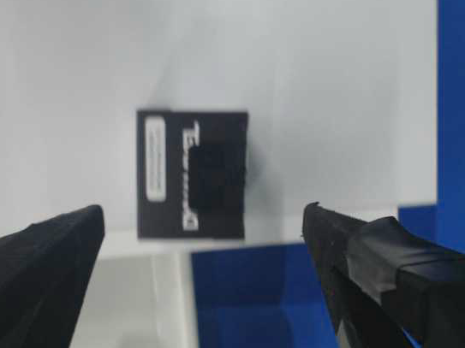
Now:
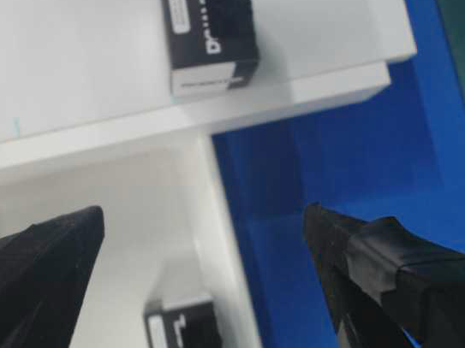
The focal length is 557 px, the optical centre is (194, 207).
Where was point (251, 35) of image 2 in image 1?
[238, 213]
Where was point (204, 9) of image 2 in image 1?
[186, 177]
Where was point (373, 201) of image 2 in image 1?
hidden
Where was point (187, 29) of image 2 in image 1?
[163, 197]
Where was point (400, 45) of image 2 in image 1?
[418, 192]
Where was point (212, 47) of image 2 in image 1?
[189, 222]
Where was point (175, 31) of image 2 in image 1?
[149, 197]
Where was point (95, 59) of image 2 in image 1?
[60, 165]
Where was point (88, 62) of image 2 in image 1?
[52, 168]
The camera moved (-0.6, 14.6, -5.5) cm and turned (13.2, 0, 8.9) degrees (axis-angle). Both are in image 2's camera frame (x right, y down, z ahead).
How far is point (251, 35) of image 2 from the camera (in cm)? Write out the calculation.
In image 1: (238, 213)
Lens distortion: small
Corrected for the turn = (238, 213) rotated by (-13.2, 0, -8.9) degrees = (250, 336)
Shift in y = 336 − 35 = 301 px
Pixels from centre = 336 − 207 = 129 px
Depth = (focal length × move down − pixels from centre × move ahead) / shift = (557 × 14.6 − 129 × (-5.5)) / 301 = (8132.2 − (-709.5)) / 301 = 8841.7 / 301 = 29.4 cm
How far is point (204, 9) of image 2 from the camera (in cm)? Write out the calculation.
In image 1: (186, 177)
Lens distortion: small
Corrected for the turn = (186, 177) rotated by (-13.2, 0, -8.9) degrees = (191, 308)
Shift in y = 308 − 9 = 299 px
Pixels from centre = 308 − 207 = 101 px
Depth = (focal length × move down − pixels from centre × move ahead) / shift = (557 × 14.6 − 101 × (-5.5)) / 299 = (8132.2 − (-555.5)) / 299 = 8687.7 / 299 = 29.1 cm
